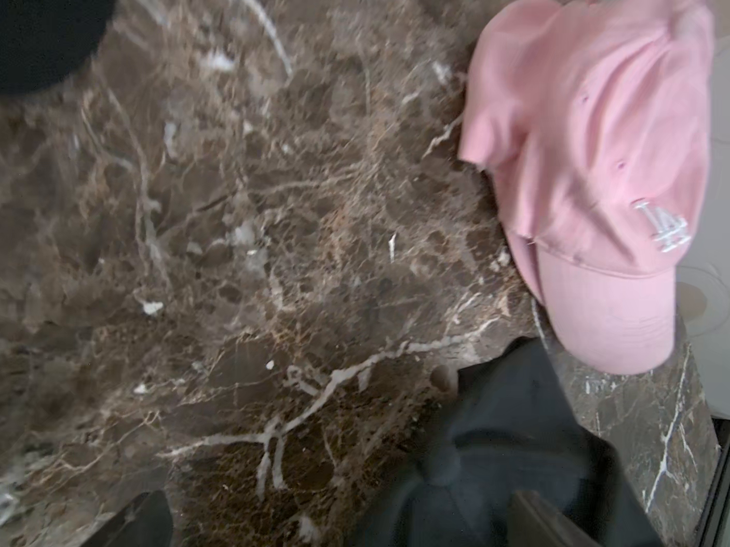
Question: How much left-right adjustment before the fingers are lined up with the pink cap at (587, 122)? Answer in mm.
Answer: Right by 151 millimeters.

Question: From the tips of the fingers, how far forward along the approach axis is the pink cap? Answer in mm.
Answer: 171 millimeters.

Question: wrist view, how much up or down to line the jaws with the pink cap? Answer in mm.
Answer: Up by 88 millimeters.

